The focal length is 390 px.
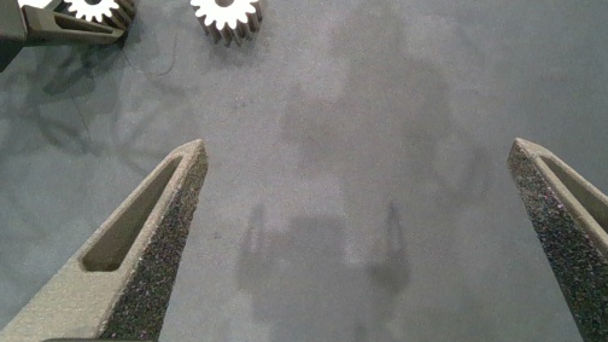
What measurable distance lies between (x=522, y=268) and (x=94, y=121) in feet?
1.170

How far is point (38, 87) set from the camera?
1.041 feet

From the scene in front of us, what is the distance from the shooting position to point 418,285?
0.299m

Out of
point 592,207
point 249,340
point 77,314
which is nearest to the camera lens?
point 77,314

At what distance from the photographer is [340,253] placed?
11.90 inches

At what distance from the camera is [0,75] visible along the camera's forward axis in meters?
0.319

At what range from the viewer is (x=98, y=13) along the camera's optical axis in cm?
29.2

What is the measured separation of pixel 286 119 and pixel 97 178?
6.05 inches

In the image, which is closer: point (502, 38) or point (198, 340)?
point (198, 340)

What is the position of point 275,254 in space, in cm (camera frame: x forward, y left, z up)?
(30.3, 2.1, -6.4)

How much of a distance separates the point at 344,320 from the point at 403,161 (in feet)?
0.432

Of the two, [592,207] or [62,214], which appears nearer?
[592,207]

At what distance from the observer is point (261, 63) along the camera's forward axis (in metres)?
0.318

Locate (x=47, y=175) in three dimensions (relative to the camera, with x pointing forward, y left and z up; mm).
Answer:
(310, 198, -4)

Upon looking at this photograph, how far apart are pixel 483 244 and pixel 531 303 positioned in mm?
59

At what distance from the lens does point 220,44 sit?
1.047 ft

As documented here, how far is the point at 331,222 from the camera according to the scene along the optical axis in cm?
30.5

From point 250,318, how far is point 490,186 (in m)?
0.214

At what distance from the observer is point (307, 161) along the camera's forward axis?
31.0 centimetres

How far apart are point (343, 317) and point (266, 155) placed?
0.138 m

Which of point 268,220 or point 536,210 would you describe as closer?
point 536,210

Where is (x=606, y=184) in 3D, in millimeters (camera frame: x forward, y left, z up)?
(306, -246, -11)

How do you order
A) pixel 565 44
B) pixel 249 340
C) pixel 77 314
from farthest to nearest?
pixel 565 44 > pixel 249 340 > pixel 77 314
